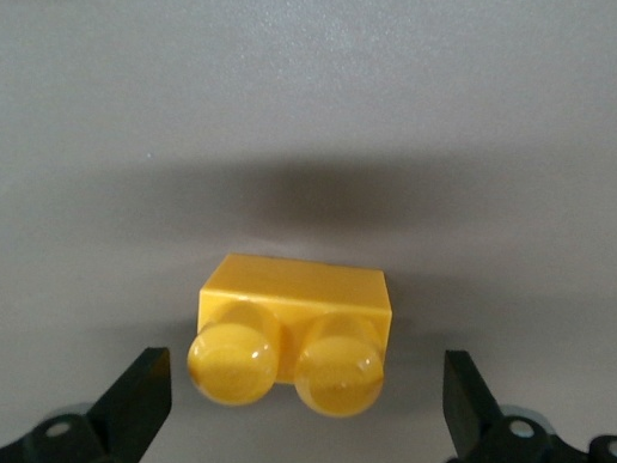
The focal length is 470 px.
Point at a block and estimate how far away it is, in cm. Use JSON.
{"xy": [304, 323], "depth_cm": 14.9}
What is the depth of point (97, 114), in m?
0.17
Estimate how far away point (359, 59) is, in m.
0.17
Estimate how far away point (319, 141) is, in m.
0.17
